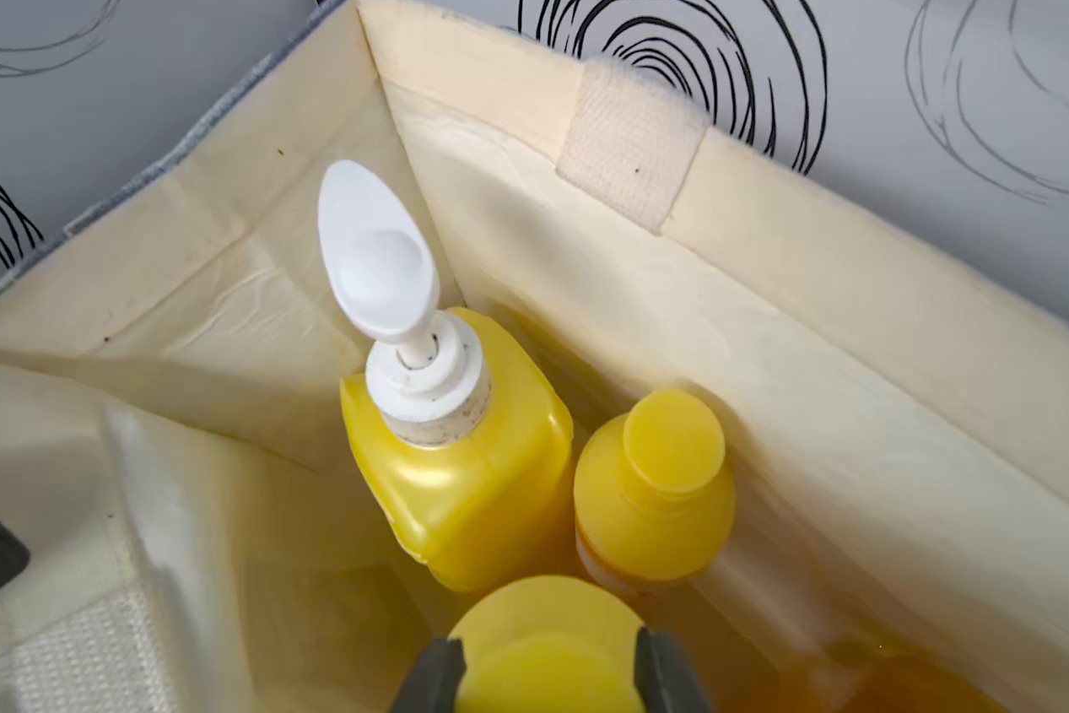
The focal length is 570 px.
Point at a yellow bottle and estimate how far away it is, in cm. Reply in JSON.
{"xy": [457, 420], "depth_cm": 16.6}
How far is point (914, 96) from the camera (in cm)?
39.5
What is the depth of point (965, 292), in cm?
13.2
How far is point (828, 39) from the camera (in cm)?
40.7
